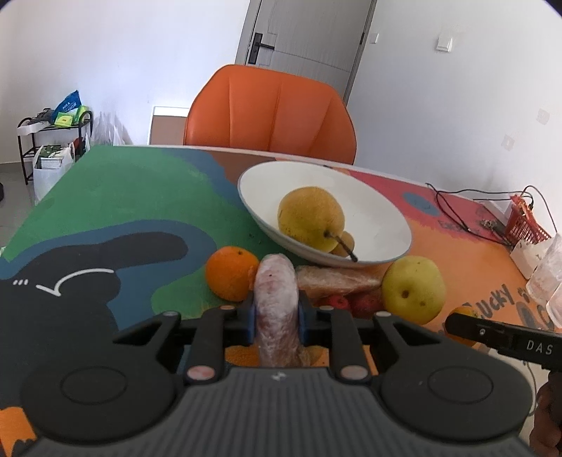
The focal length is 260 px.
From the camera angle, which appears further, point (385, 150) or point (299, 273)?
point (385, 150)

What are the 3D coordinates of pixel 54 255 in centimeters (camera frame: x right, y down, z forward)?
(-20.3, 1.9, 17.2)

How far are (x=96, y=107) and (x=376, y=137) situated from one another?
6.307ft

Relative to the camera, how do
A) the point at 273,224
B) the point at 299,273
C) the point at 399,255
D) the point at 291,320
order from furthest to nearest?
the point at 273,224 > the point at 399,255 > the point at 299,273 > the point at 291,320

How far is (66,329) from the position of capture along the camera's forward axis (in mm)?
129

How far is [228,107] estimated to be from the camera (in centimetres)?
62.7

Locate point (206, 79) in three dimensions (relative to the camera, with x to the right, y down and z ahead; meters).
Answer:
(-0.476, -1.038, 1.477)

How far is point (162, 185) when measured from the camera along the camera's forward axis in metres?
0.308

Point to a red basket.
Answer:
(523, 225)

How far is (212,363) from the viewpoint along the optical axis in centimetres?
6.4

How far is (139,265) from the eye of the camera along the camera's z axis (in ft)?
0.649

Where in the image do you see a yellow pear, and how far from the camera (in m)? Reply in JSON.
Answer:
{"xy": [311, 218], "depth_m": 0.207}

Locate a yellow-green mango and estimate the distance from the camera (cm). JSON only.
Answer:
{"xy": [413, 294], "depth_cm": 17.4}

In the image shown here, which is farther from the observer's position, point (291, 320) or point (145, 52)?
point (145, 52)

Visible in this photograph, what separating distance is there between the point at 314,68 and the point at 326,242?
1.842 meters

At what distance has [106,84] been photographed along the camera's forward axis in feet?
4.191

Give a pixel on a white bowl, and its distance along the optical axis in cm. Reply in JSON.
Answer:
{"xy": [386, 204], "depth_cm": 32.4}

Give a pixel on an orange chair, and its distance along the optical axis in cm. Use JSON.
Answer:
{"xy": [270, 113], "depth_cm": 68.4}

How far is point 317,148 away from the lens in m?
0.714

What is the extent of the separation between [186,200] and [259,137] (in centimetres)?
47.4

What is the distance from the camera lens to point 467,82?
0.776 metres

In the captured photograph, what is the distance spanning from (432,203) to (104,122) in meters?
1.766
